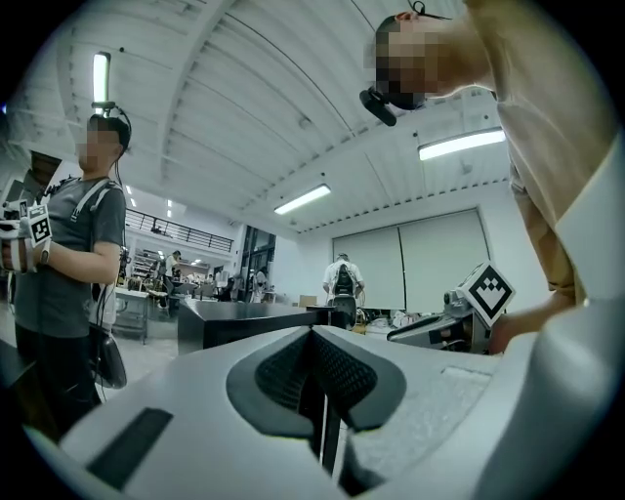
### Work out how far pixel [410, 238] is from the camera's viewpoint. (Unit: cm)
308.1 cm

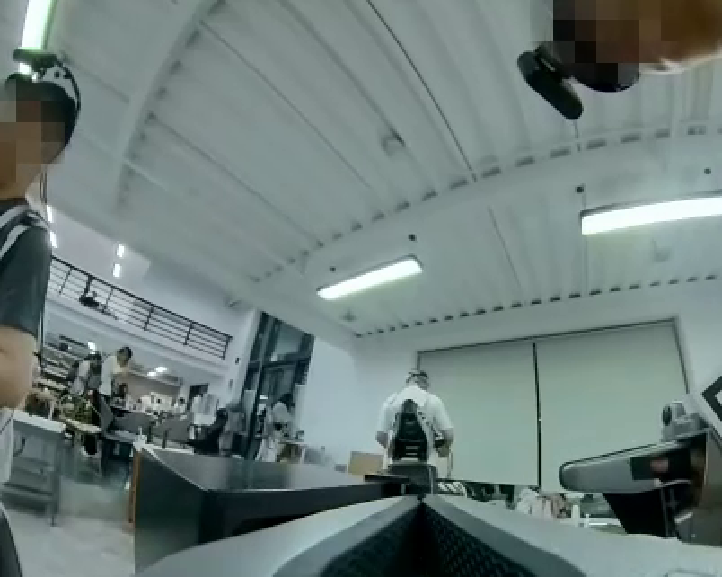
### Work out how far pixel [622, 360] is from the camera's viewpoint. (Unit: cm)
227.6 cm

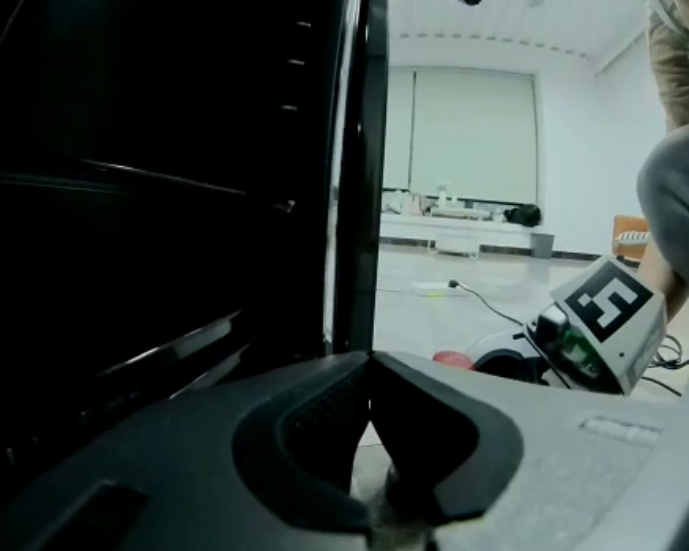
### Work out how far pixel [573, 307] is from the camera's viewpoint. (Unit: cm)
13.3 cm

